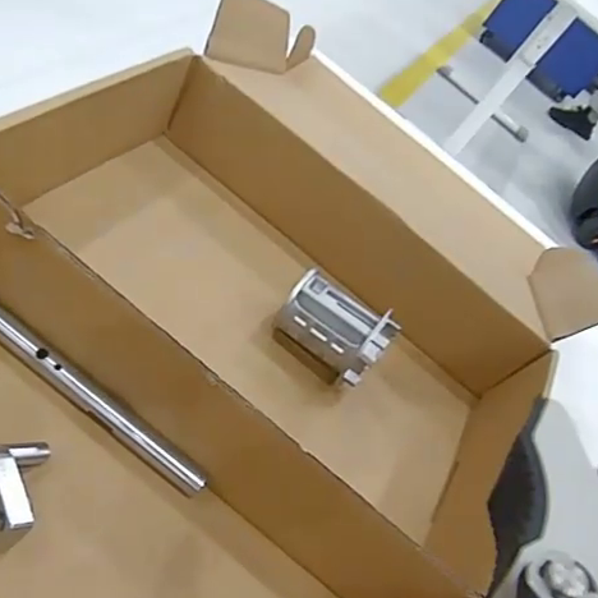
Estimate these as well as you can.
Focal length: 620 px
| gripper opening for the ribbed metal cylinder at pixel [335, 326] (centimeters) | 4.2 |
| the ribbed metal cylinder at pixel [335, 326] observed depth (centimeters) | 35.7 |
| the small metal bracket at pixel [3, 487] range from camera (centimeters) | 23.9 |
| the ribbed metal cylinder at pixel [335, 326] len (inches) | 2.5 |
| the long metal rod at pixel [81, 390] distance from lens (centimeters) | 29.5 |
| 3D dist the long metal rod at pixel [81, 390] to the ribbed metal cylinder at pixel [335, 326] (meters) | 0.152 |
